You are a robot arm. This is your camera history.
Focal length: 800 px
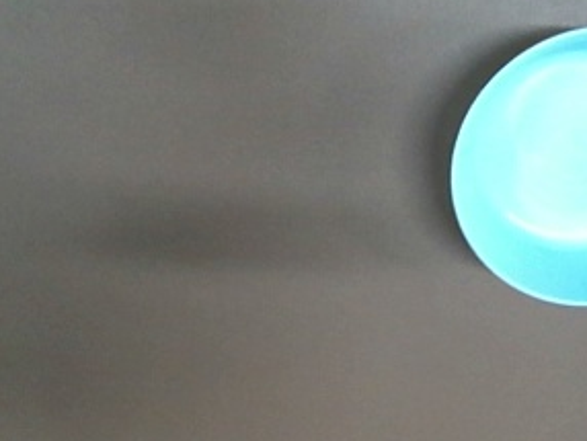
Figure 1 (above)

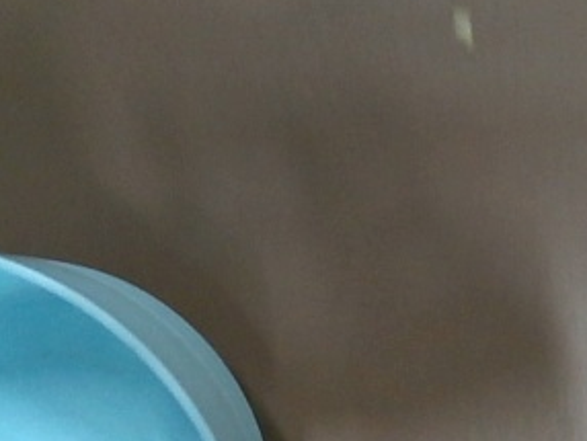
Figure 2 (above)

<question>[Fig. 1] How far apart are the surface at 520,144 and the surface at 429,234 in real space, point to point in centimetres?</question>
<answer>Around 6.0 cm, point to point.</answer>
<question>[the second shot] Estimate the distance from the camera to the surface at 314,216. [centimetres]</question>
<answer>17.1 cm or so.</answer>
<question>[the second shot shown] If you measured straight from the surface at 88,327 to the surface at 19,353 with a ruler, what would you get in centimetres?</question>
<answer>Approximately 1.7 cm.</answer>
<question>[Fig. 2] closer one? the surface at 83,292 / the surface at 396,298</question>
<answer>The surface at 83,292 is the nearer one.</answer>
